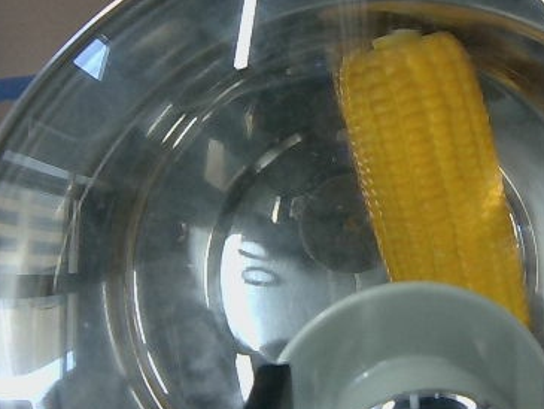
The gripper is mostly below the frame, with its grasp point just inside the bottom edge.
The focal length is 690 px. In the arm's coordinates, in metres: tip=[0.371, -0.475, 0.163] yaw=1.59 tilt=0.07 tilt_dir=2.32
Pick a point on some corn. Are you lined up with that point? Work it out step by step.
Corn: pixel (410, 94)
Going straight down, the gripper lands at: (417, 395)
Offset right in the picture ≈ 0.006 m
Offset up in the picture ≈ 0.070 m
Picture right, in the arm's axes = (cos(yaw), sin(yaw)) = (cos(1.59), sin(1.59)) = (-0.019, 1.000)
Picture up, in the arm's axes = (-sin(yaw), cos(yaw)) = (-1.000, -0.019)
Move = offset right × picture right + offset up × picture up = 0.006 × (-0.019, 1.000) + 0.070 × (-1.000, -0.019) = (-0.070, 0.005) m
Target = tip + move = (0.371, -0.475) + (-0.070, 0.005) = (0.301, -0.470) m
Length of the move = √((-0.070)² + 0.005²) = 0.070 m
Lined up (within 0.02 m)? 0.070 ≥ 0.02, so no
